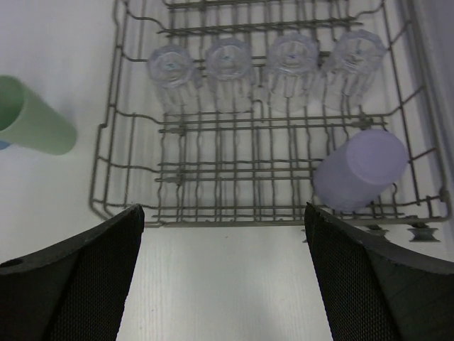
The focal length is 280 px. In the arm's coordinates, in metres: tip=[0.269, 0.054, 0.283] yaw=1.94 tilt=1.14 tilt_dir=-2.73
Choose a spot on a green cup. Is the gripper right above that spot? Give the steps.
Green cup: at (30, 124)
Going straight down, the gripper lands at: (242, 233)
Offset right in the image: about -0.275 m
Offset up in the image: about 0.142 m
Image right, in the arm's axes = (cos(yaw), sin(yaw)) = (cos(1.94), sin(1.94)) = (-0.361, 0.933)
Image up, in the arm's axes = (-sin(yaw), cos(yaw)) = (-0.933, -0.361)
Move = offset right * image right + offset up * image up = -0.275 * (-0.361, 0.933) + 0.142 * (-0.933, -0.361) = (-0.033, -0.308) m
Goal = tip + move = (0.269, 0.054) + (-0.033, -0.308) = (0.236, -0.254) m
Length of the move = sqrt((-0.033)^2 + (-0.308)^2) = 0.310 m
Lined up (within 0.02 m)? 0.310 >= 0.02, so no
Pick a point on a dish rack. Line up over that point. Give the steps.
Dish rack: at (208, 167)
Going straight down, the gripper lands at: (242, 233)
Offset right in the image: about -0.050 m
Offset up in the image: about 0.103 m
Image right, in the arm's axes = (cos(yaw), sin(yaw)) = (cos(1.94), sin(1.94)) = (-0.361, 0.933)
Image up, in the arm's axes = (-sin(yaw), cos(yaw)) = (-0.933, -0.361)
Move = offset right * image right + offset up * image up = -0.050 * (-0.361, 0.933) + 0.103 * (-0.933, -0.361) = (-0.078, -0.084) m
Goal = tip + move = (0.269, 0.054) + (-0.078, -0.084) = (0.191, -0.030) m
Length of the move = sqrt((-0.078)^2 + (-0.084)^2) = 0.115 m
Lined up already (within 0.02 m)? 0.115 >= 0.02, so no
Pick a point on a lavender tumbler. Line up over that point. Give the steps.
Lavender tumbler: at (362, 168)
Going straight down, the gripper lands at: (242, 233)
Offset right in the image: about 0.129 m
Offset up in the image: about 0.056 m
Image right, in the arm's axes = (cos(yaw), sin(yaw)) = (cos(1.94), sin(1.94)) = (-0.361, 0.933)
Image up, in the arm's axes = (-sin(yaw), cos(yaw)) = (-0.933, -0.361)
Move = offset right * image right + offset up * image up = 0.129 * (-0.361, 0.933) + 0.056 * (-0.933, -0.361) = (-0.099, 0.100) m
Goal = tip + move = (0.269, 0.054) + (-0.099, 0.100) = (0.170, 0.154) m
Length of the move = sqrt((-0.099)^2 + 0.100^2) = 0.141 m
Lined up already (within 0.02 m)? 0.141 >= 0.02, so no
